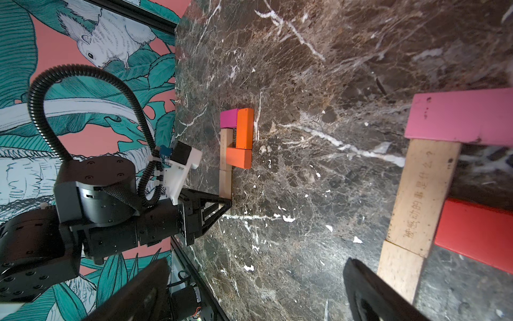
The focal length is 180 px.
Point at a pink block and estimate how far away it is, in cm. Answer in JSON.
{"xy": [461, 118], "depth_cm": 11.0}
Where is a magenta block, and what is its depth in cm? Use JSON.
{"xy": [229, 118], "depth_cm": 32.9}
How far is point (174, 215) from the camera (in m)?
0.279
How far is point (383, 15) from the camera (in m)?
0.153
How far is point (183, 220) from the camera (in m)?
0.280
